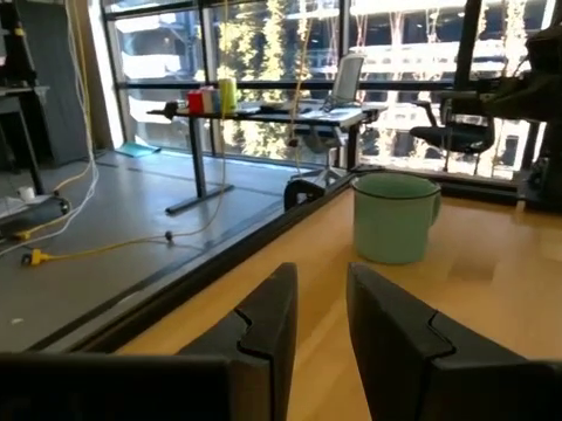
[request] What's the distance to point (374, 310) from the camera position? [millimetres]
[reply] Roughly 79 mm.
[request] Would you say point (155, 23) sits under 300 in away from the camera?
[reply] Yes
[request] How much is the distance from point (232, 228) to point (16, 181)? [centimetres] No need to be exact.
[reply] About 217 cm.
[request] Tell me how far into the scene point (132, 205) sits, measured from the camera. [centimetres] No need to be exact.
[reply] It's about 276 cm away.
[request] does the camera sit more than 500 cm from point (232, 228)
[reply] No
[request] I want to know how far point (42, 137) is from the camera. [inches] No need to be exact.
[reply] I'd estimate 141 in.
